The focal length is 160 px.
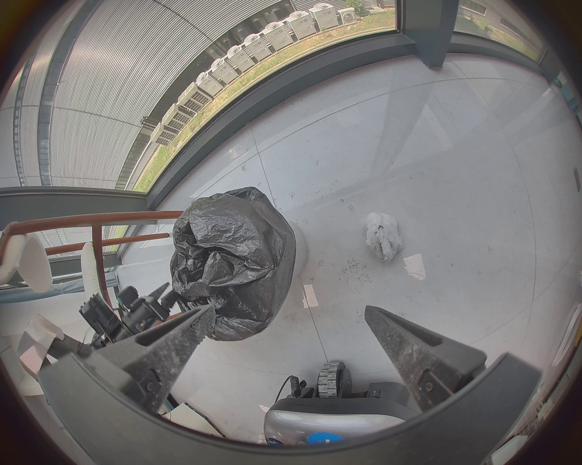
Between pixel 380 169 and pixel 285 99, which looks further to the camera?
pixel 285 99

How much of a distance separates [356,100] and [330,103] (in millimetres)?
76

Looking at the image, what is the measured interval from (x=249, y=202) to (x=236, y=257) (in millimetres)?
85

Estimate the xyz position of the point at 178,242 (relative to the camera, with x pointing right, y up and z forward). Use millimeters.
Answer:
(-190, -15, 233)

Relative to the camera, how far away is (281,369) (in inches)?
19.52

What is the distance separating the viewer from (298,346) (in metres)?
0.459

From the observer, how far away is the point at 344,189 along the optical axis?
0.382 m

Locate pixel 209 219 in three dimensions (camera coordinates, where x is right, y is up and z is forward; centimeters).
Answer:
(-11.5, 2.0, 21.0)

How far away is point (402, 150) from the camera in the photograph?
0.316m

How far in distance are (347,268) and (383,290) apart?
11.3cm

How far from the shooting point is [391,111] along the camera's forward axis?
0.313 meters

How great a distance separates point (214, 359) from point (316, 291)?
0.761 metres

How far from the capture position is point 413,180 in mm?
313

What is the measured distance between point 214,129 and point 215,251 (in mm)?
530

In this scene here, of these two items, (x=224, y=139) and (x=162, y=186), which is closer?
(x=224, y=139)

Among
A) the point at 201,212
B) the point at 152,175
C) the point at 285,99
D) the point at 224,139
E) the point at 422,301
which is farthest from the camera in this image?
the point at 152,175

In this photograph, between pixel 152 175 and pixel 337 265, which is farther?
pixel 152 175

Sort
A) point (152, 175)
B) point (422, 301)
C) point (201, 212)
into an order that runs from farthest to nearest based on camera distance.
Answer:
point (152, 175) > point (422, 301) > point (201, 212)

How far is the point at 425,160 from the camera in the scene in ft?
0.968

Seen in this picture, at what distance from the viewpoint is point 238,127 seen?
0.485 meters

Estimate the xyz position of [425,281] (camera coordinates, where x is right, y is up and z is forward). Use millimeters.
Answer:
(341, -122, 313)

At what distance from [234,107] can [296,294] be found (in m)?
0.659

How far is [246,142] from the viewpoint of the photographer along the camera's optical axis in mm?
490
